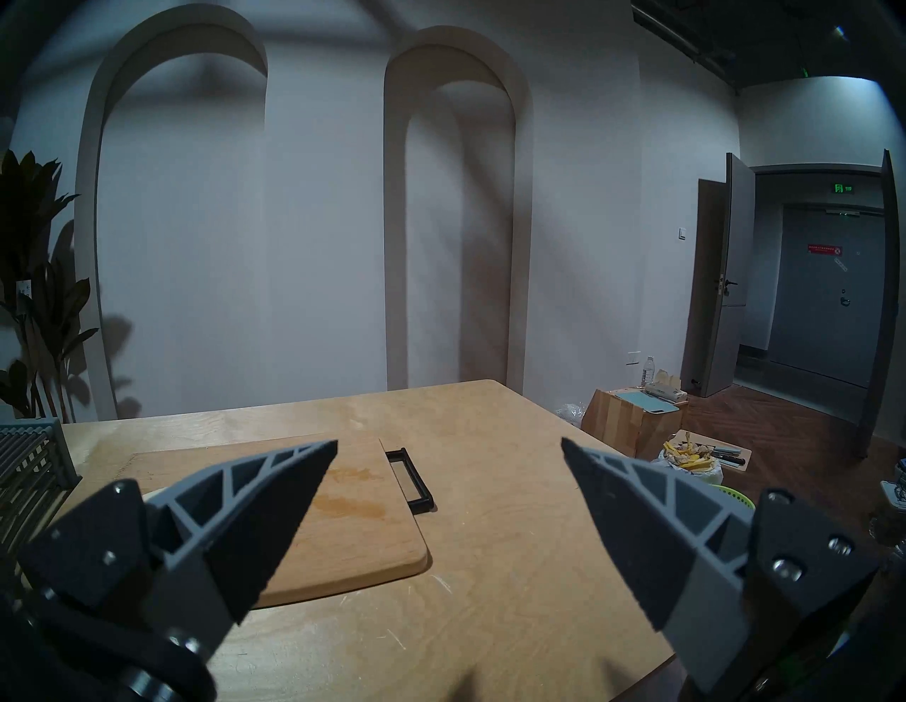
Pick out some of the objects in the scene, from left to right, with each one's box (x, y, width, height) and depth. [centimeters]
1. wooden cutting board: [117, 432, 311, 175]; 29.9 cm
2. black plastic handle: [386, 447, 49, 68]; 34.9 cm
3. wooden box: [581, 389, 107, 71]; 162.1 cm
4. gray door: [702, 153, 53, 244]; 269.5 cm

